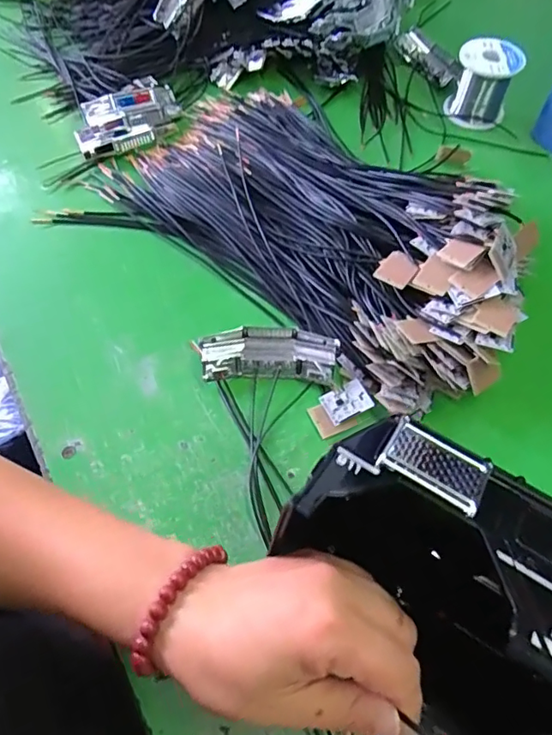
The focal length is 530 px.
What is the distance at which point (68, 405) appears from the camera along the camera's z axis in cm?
38.9

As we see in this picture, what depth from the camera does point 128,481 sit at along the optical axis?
0.357 meters

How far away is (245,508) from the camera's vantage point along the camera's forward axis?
34.9cm

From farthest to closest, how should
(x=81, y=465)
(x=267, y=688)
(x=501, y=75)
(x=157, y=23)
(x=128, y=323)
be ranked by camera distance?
(x=157, y=23), (x=501, y=75), (x=128, y=323), (x=81, y=465), (x=267, y=688)

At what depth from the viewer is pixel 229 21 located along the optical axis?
0.584 m

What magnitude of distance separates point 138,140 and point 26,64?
0.209m

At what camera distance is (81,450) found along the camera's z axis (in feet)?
1.212

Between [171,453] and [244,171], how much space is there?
0.268 m

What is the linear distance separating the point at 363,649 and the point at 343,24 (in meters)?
0.553

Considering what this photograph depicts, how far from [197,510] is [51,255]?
261 millimetres

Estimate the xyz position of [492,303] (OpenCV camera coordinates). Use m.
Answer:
(0.155, -0.046, 0.382)

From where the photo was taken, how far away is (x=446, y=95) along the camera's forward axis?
1.926 feet

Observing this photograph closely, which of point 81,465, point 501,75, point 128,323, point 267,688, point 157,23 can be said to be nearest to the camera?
point 267,688

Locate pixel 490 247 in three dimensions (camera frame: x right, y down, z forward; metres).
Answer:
(0.153, -0.086, 0.380)

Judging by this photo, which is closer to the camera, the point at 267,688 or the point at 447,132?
the point at 267,688

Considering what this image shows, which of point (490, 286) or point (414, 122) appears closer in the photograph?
point (490, 286)

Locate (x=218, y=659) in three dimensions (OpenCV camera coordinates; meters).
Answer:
(-0.024, 0.121, 0.221)

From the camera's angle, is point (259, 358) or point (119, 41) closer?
point (259, 358)

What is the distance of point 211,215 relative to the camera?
469 millimetres

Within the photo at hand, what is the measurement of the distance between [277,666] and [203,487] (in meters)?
0.154

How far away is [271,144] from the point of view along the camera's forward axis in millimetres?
522

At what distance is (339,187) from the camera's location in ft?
1.567

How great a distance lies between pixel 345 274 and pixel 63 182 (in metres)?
0.290
